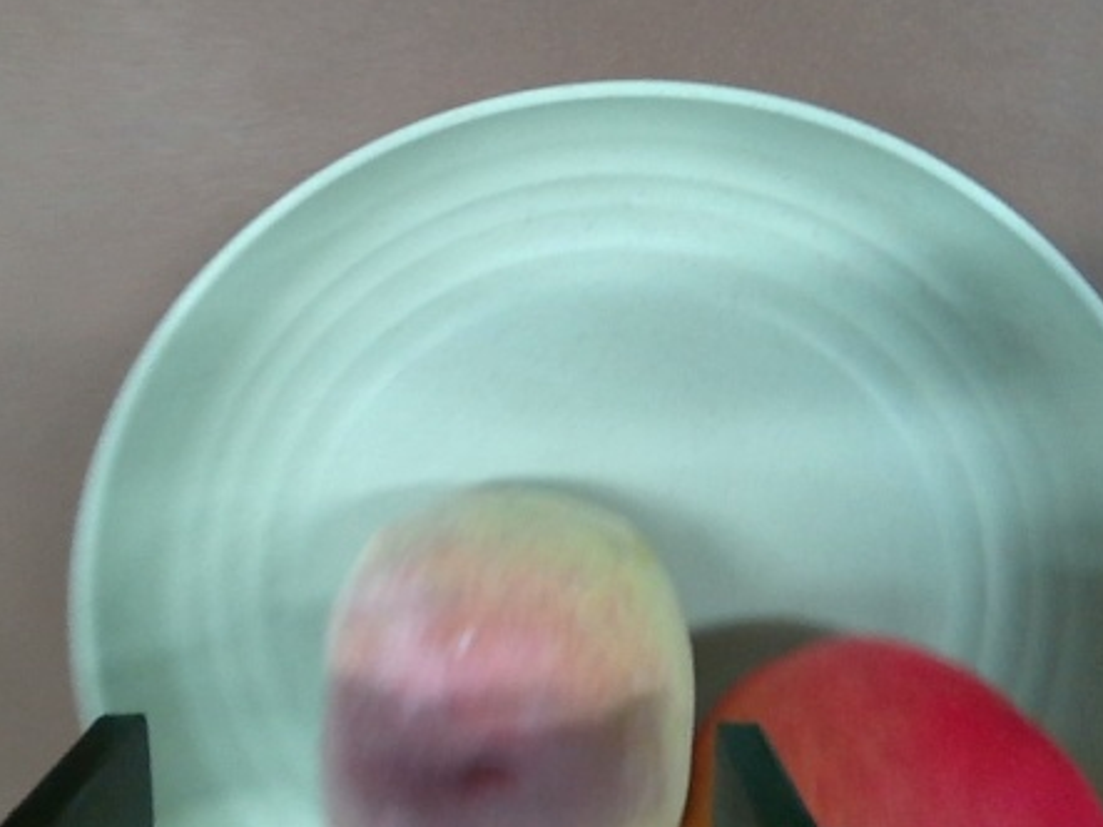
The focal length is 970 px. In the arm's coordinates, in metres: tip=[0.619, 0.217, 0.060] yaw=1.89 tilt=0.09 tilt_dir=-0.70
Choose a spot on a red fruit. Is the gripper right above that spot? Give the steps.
Red fruit: at (905, 751)
Going straight down, the gripper lands at: (440, 743)
Gap right in the image ≈ 0.079 m
Gap up in the image ≈ -0.003 m
Image right, in the arm's axes = (cos(yaw), sin(yaw)) = (cos(1.89), sin(1.89)) = (-0.314, 0.949)
Image up, in the arm's axes = (-sin(yaw), cos(yaw)) = (-0.949, -0.314)
Move = gap right * image right + gap up * image up = 0.079 * (-0.314, 0.949) + (-0.003) * (-0.949, -0.314) = (-0.022, 0.076) m
Target = tip + move = (0.619, 0.217) + (-0.022, 0.076) = (0.597, 0.293) m
Distance to move = sqrt((-0.022)^2 + 0.076^2) = 0.079 m
Lined up (within 0.02 m)? 0.079 >= 0.02, so no
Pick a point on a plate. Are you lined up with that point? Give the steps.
Plate: at (723, 312)
Going straight down, the gripper lands at: (440, 743)
Gap right in the image ≈ 0.054 m
Gap up in the image ≈ 0.068 m
Image right, in the arm's axes = (cos(yaw), sin(yaw)) = (cos(1.89), sin(1.89)) = (-0.314, 0.949)
Image up, in the arm's axes = (-sin(yaw), cos(yaw)) = (-0.949, -0.314)
Move = gap right * image right + gap up * image up = 0.054 * (-0.314, 0.949) + 0.068 * (-0.949, -0.314) = (-0.081, 0.030) m
Target = tip + move = (0.619, 0.217) + (-0.081, 0.030) = (0.538, 0.247) m
Distance to move = sqrt((-0.081)^2 + 0.030^2) = 0.086 m
Lined up (within 0.02 m)? 0.086 >= 0.02, so no
